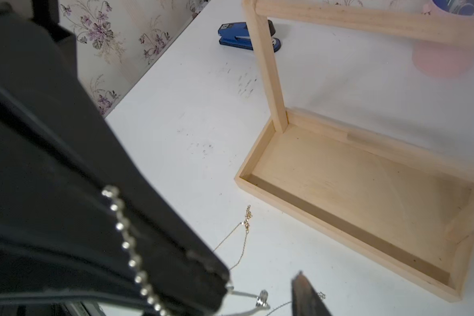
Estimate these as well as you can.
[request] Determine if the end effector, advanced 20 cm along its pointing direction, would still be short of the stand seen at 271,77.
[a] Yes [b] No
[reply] [a]
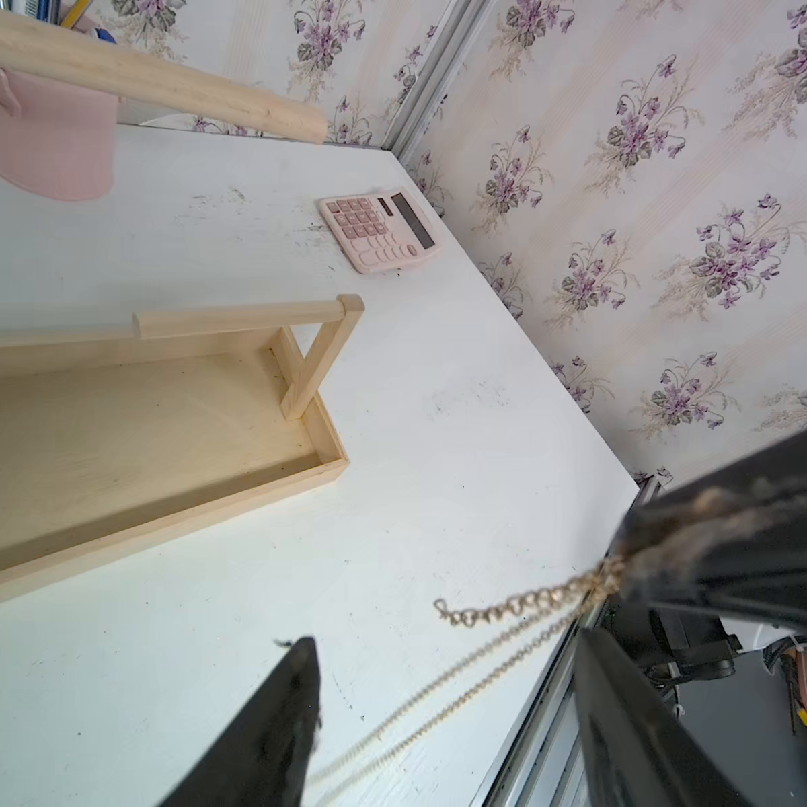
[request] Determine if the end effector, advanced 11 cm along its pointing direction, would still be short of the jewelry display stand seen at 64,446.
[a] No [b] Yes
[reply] [b]
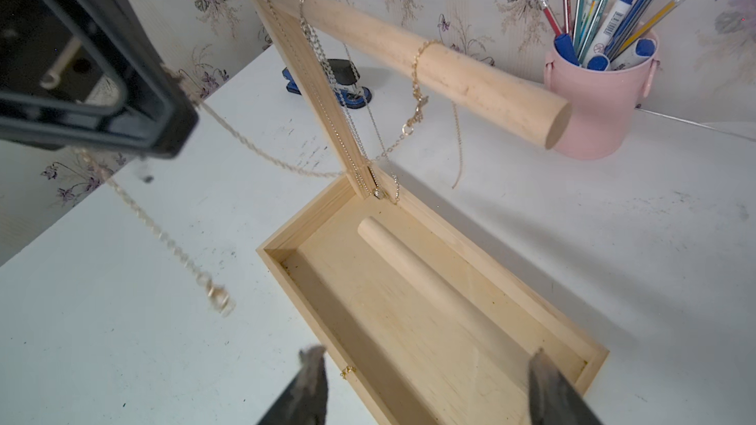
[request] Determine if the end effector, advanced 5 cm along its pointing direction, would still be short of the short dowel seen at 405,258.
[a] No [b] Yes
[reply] [b]
